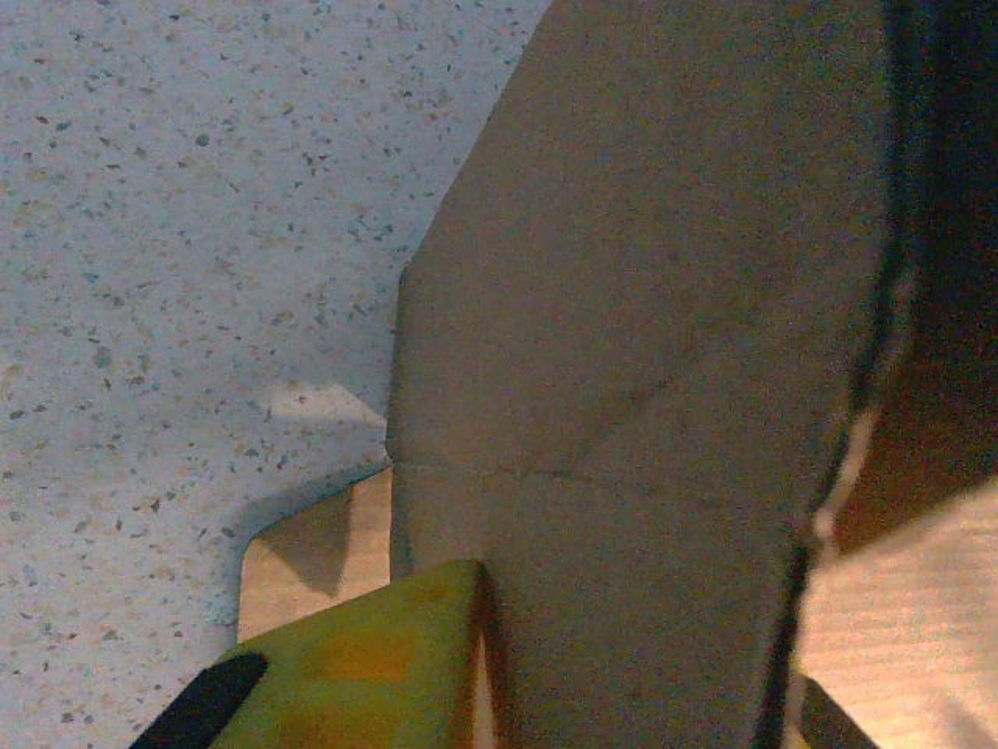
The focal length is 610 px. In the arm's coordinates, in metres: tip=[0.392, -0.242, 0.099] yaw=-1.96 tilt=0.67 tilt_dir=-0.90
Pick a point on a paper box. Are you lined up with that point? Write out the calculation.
Paper box: at (624, 312)
Spot straight below the gripper: (507, 596)
Offset right in the picture ≈ 0.000 m
Offset up in the picture ≈ 0.037 m
Picture right, in the arm's axes = (cos(yaw), sin(yaw)) = (cos(-1.96), sin(-1.96)) = (-0.379, -0.925)
Picture up, in the arm's axes = (-sin(yaw), cos(yaw)) = (0.925, -0.379)
Move = offset right × picture right + offset up × picture up = 0.000 × (-0.379, -0.925) + 0.037 × (0.925, -0.379) = (0.034, -0.014) m
Target = tip + move = (0.392, -0.242) + (0.034, -0.014) = (0.426, -0.256) m
Length of the move = √(0.034² + (-0.014)²) = 0.037 m
Lined up (within 0.02 m)? 0.037 ≥ 0.02, so no
